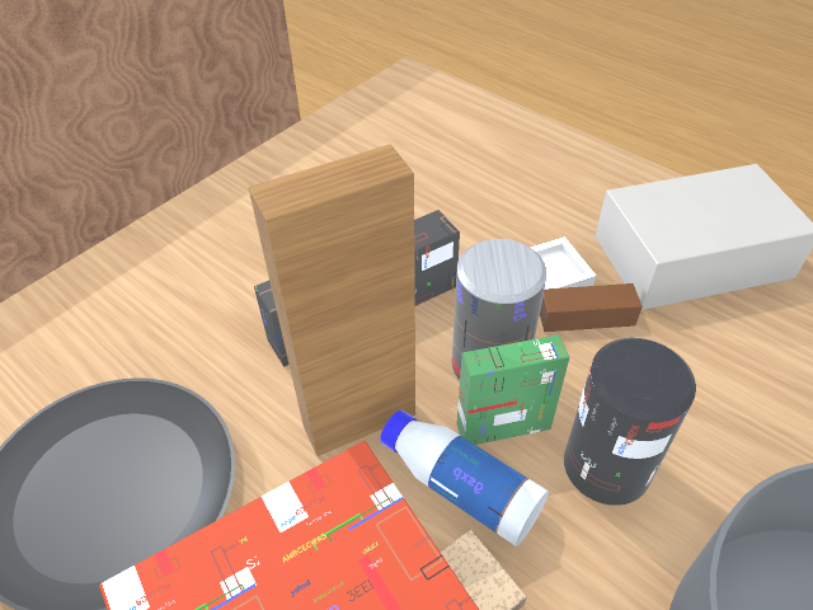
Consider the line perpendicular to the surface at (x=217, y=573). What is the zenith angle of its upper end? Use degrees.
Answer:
approx. 0°
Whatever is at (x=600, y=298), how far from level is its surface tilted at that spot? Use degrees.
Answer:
approx. 0°
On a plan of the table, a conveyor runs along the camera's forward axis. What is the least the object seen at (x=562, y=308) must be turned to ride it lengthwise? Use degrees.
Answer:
approx. 87°
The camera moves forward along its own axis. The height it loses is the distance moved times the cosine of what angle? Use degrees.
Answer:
approx. 42°
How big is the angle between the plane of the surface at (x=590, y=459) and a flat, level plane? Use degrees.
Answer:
approx. 90°
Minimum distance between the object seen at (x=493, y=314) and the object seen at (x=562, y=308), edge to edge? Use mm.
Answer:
approx. 30 millimetres
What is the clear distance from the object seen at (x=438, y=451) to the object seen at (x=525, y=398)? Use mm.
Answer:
approx. 7 millimetres
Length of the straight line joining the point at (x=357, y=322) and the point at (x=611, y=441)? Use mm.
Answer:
approx. 183 millimetres
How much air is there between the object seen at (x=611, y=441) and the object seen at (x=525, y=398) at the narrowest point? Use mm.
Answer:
approx. 18 millimetres
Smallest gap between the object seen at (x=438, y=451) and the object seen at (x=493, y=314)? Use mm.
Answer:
approx. 56 millimetres
